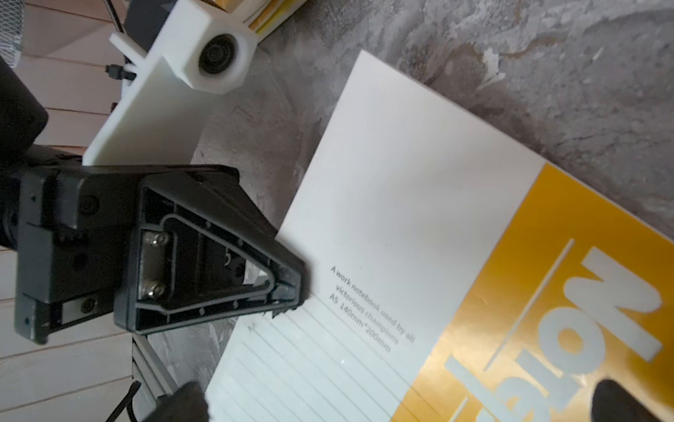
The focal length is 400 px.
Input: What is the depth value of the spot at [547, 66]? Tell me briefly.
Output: About 11.5 cm from the camera.
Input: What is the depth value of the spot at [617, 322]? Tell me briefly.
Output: About 10.1 cm from the camera.
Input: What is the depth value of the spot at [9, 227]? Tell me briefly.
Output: About 21.7 cm from the camera.
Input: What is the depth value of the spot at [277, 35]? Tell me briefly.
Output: About 27.1 cm from the camera.
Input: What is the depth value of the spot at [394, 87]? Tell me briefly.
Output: About 14.1 cm from the camera.
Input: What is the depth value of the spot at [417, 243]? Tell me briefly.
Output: About 14.0 cm from the camera.
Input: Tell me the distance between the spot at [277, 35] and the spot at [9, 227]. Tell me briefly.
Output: About 17.1 cm apart.
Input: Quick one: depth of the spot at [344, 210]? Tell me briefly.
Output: Depth: 15.7 cm.
